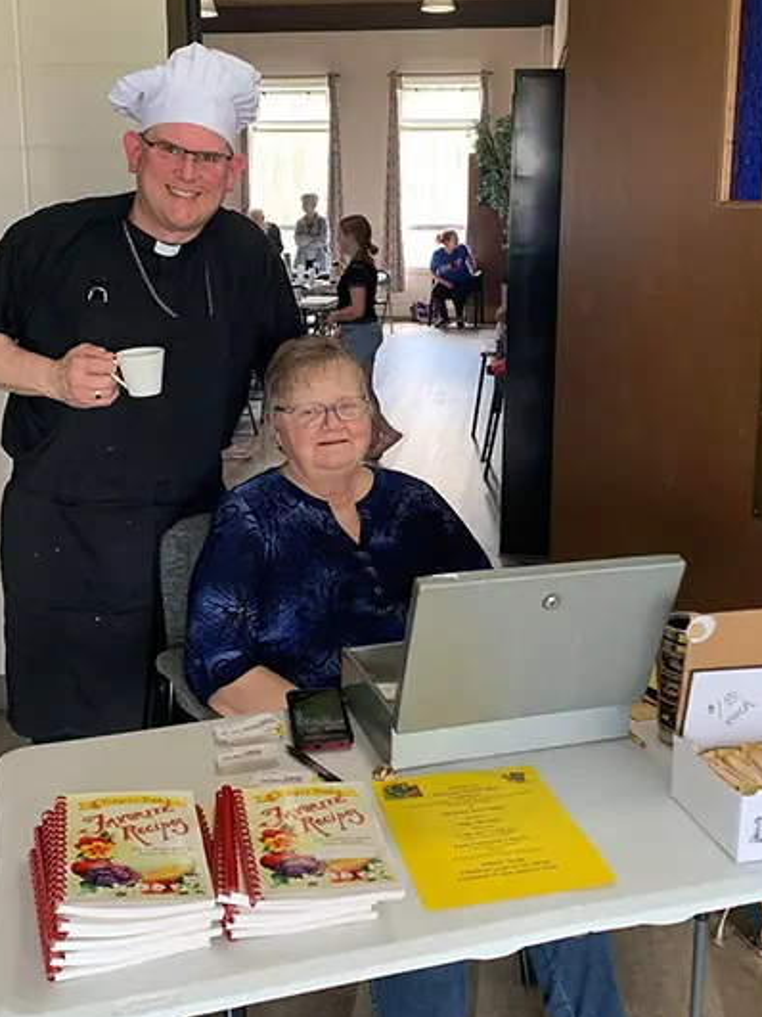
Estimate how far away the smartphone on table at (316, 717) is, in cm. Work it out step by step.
Endpoints: (320, 687), (320, 753)
Physical span: about 8.7 cm
Apparent span = 753 - 687 = 66 px
Focal length: about 1220 px
Depth = focal length * physical span / apparent span = 1220 * 8.7 / 66 = 160.8 cm
